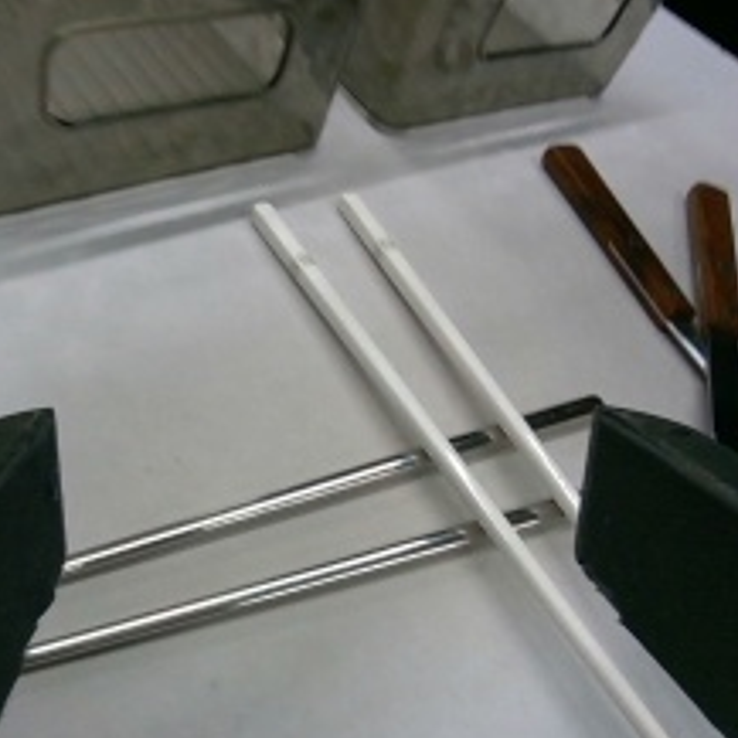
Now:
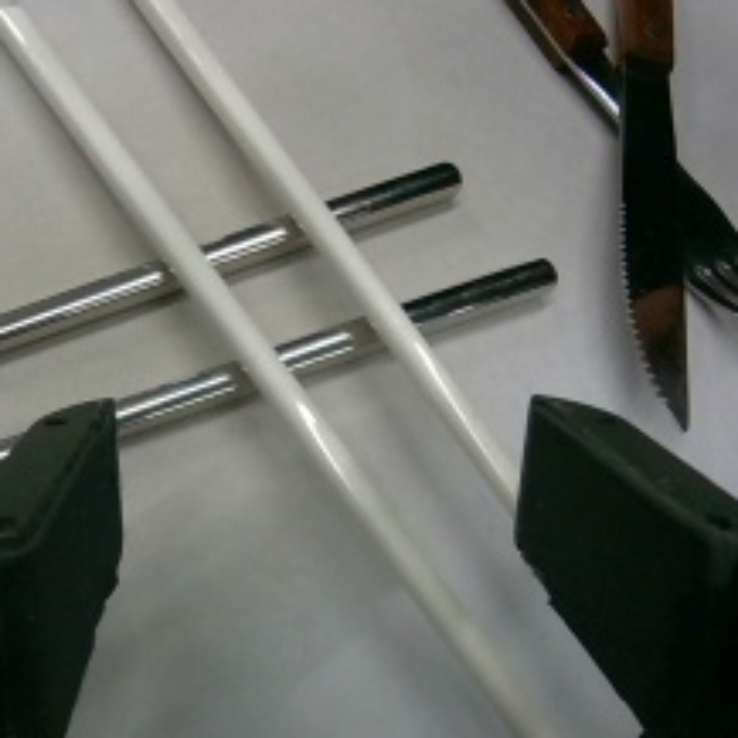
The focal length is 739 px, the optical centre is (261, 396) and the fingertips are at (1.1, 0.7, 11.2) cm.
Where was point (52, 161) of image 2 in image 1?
[336, 371]
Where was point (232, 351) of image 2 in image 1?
[466, 514]
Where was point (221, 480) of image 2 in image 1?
[465, 601]
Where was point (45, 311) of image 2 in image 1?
[346, 476]
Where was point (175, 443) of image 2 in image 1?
[432, 573]
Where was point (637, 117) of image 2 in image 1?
[719, 371]
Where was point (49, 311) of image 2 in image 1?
[348, 476]
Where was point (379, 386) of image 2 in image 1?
[559, 549]
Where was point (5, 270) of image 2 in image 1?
[316, 444]
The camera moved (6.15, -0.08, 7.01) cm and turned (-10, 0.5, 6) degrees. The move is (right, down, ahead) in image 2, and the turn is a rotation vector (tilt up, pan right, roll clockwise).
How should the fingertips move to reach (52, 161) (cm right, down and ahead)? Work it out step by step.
Match in image 1: (336, 371)
Lens distortion: small
Corrected for the turn = (336, 371) rotated by (10, -0.5, -6) degrees = (321, 232)
Disparity in x = 321 - 52 = 269 px
Pixels from centre = 321 - 261 = 60 px
Depth = (focal length × move right - pixels from centre × move ahead) / disparity = (739 × 6.15 - 60 × 7.01) / 269 = (4544.85 - 420.6) / 269 = 4124.25 / 269 = 15.3 cm
Right of the camera = (x - centre x) × depth / focal length = (52 - 261) × 15.3 / 739 = -4.3 cm
Down from the camera = (y - centre y) × depth / focal length = (161 - 396) × 15.3 / 739 = -4.9 cm
From the fingertips = (right, down, depth) - fingertips = (-4.3, -4.9, 15.3) - (1.1, 0.7, 11.2) = (-5.4, -5.6, 4.1) cm
Between the fingers? no
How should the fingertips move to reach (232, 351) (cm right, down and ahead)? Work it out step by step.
Match in image 1: (466, 514)
Lens distortion: small
Corrected for the turn = (466, 514) rotated by (10, -0.5, -6) degrees = (461, 363)
Disparity in x = 461 - 232 = 229 px
Pixels from centre = 461 - 261 = 200 px
Depth = (focal length × move right - pixels from centre × move ahead) / disparity = (739 × 6.15 - 200 × 7.01) / 229 = (4544.85 - 1402) / 229 = 3142.85 / 229 = 13.7 cm
Right of the camera = (x - centre x) × depth / focal length = (232 - 261) × 13.7 / 739 = -0.5 cm
Down from the camera = (y - centre y) × depth / focal length = (351 - 396) × 13.7 / 739 = -0.8 cm
From the fingertips = (right, down, depth) - fingertips = (-0.5, -0.8, 13.7) - (1.1, 0.7, 11.2) = (-1.6, -1.5, 2.5) cm
Between the fingers? no
